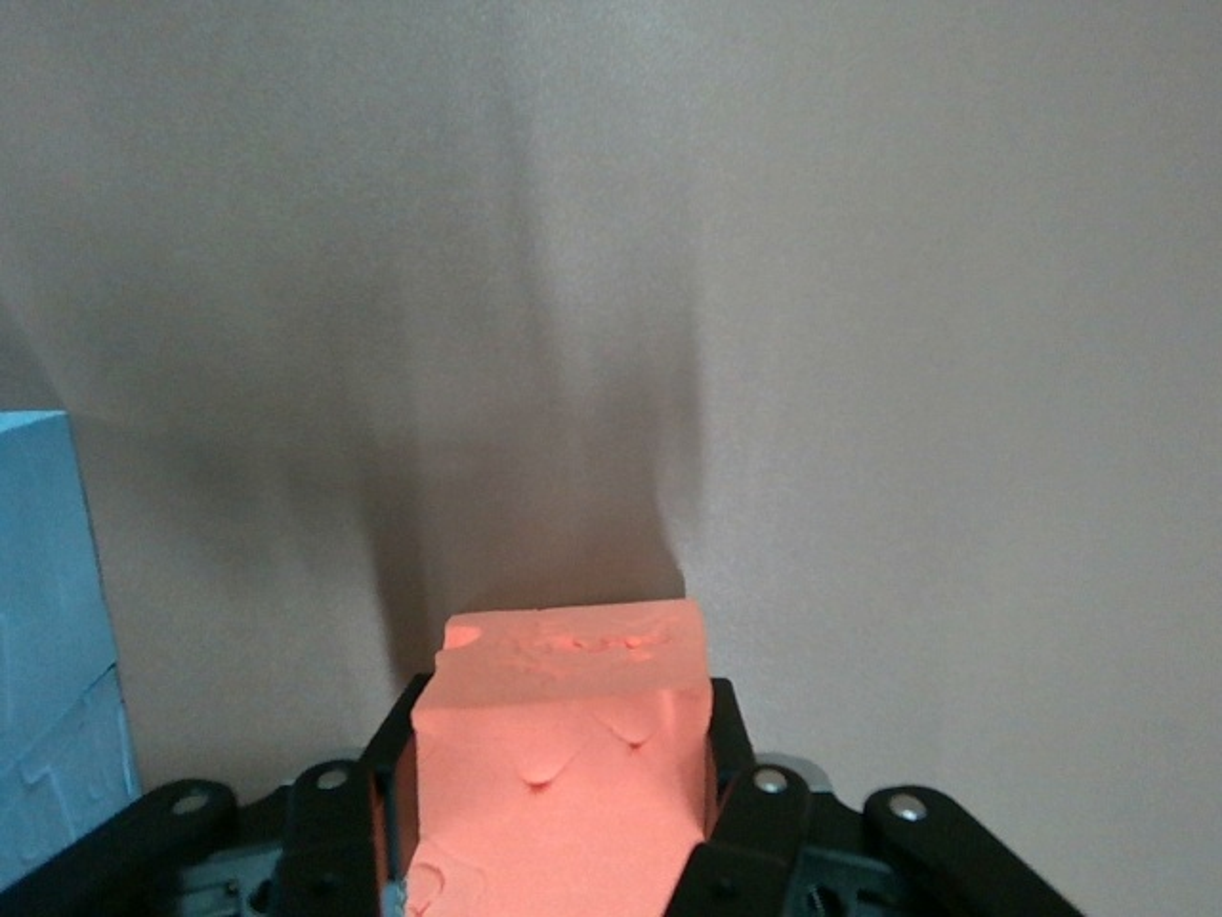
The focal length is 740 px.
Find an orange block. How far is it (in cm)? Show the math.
Position in the image: (558, 717)
Endpoints: (419, 758), (705, 758)
Size in pixels = 705 - 419 = 286 px
Actual size ≈ 5.1 cm
Depth = focal length × actual size / size in pixels = 740 × 5.1 / 286 = 13.2 cm
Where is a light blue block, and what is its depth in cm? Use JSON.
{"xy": [65, 749], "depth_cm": 15.8}
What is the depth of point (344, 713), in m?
0.187
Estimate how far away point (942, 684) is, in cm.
21.1
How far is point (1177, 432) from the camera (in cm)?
20.3
